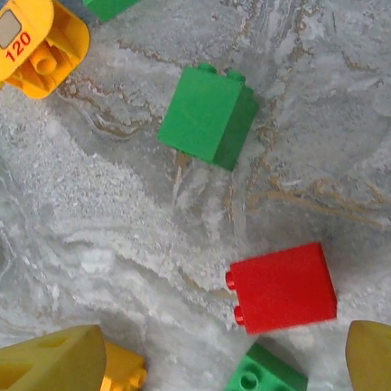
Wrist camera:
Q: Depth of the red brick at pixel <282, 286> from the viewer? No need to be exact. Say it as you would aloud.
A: One hundred forty-six millimetres
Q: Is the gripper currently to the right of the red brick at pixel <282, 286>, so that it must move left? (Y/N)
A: N
